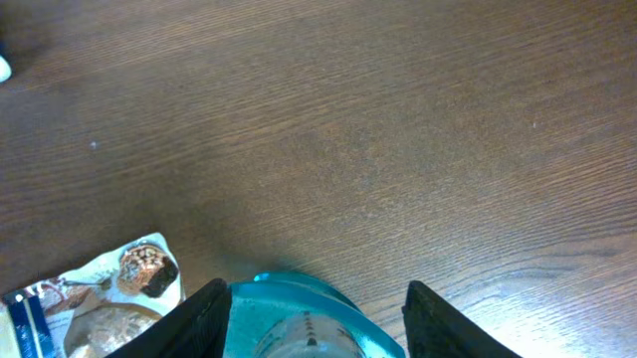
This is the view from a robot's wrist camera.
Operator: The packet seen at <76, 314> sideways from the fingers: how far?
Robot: 15.4 centimetres left
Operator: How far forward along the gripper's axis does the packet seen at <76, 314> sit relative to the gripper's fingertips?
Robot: 7.7 centimetres
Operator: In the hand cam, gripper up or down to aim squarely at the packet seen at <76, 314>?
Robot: Down
